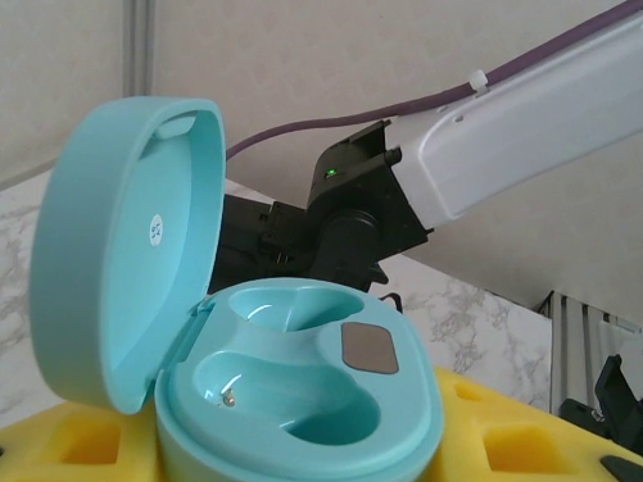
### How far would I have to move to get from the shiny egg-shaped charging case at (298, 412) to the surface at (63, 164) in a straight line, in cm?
4.6

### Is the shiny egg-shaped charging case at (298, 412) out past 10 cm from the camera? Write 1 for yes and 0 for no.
0

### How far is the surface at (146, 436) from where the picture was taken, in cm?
6.4

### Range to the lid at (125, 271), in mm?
77

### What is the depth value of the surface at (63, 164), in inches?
2.3

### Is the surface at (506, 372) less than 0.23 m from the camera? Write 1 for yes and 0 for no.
0

